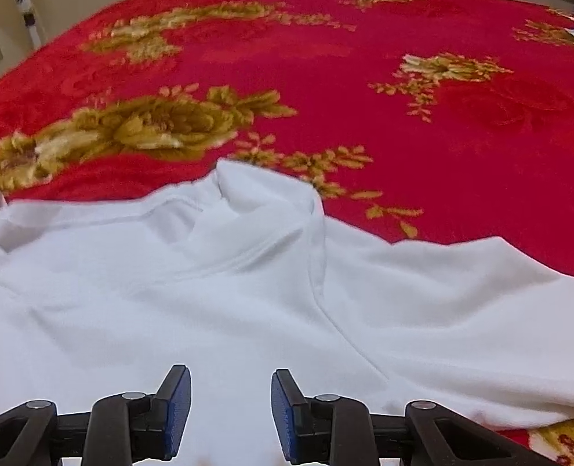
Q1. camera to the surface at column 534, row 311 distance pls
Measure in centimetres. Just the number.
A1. 26

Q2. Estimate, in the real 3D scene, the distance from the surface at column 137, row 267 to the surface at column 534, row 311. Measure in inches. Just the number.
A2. 11

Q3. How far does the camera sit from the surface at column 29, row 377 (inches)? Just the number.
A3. 9

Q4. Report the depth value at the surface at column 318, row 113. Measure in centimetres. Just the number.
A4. 49

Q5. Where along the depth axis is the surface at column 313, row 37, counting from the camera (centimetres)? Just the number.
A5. 74

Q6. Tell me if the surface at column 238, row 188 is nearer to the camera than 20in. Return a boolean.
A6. true

